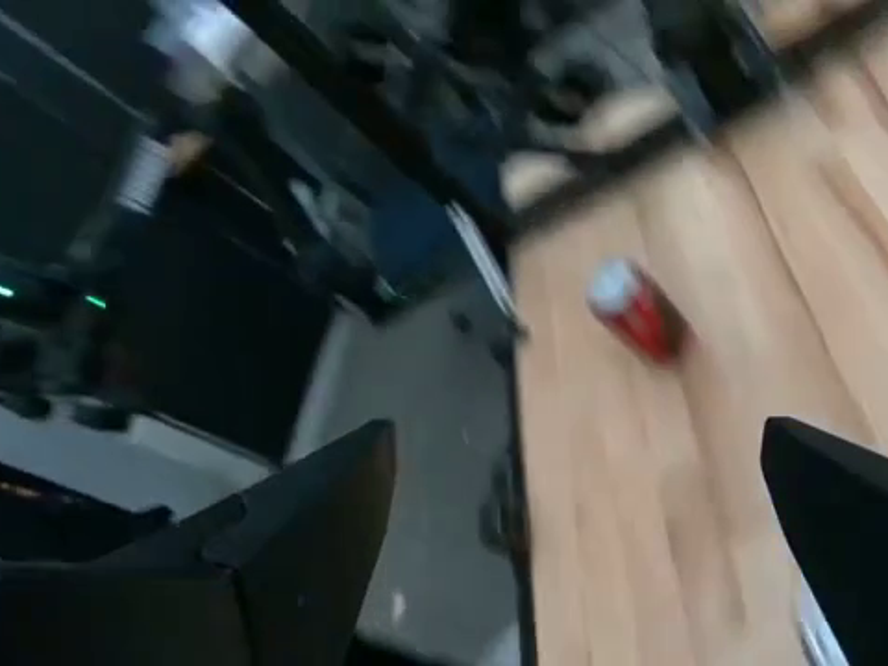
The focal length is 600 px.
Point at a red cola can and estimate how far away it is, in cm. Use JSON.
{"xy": [631, 306], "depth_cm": 55.0}
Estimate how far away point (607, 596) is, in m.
0.539
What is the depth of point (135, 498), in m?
2.359
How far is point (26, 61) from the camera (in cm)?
227.2
